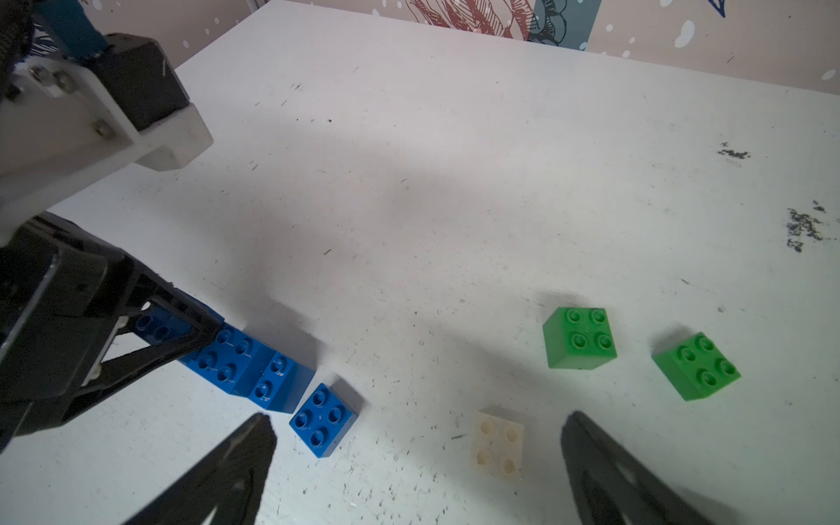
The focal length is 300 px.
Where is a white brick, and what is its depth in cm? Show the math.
Location: (498, 447)
Edge pixels: (471, 441), (522, 448)
Size in pixels = √((522 − 471)² + (448 − 441)²) = 51 px
True size ≈ 3.2 cm
Depth = focal length × true size / size in pixels = 300 × 3.2 / 51 = 18.8 cm
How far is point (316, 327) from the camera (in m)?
0.254
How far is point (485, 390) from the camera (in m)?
0.221
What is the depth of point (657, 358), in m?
0.219
